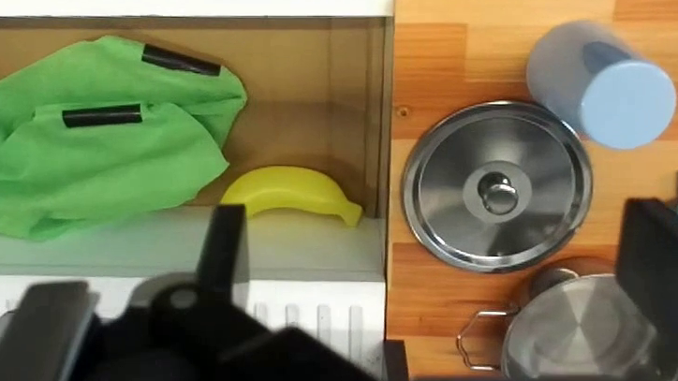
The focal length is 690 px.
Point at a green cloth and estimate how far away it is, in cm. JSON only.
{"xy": [67, 168], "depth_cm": 44.9}
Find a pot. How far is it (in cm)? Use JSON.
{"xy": [578, 322], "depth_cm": 37.0}
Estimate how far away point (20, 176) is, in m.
0.45
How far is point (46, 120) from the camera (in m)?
0.45
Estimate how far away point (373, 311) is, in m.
0.40
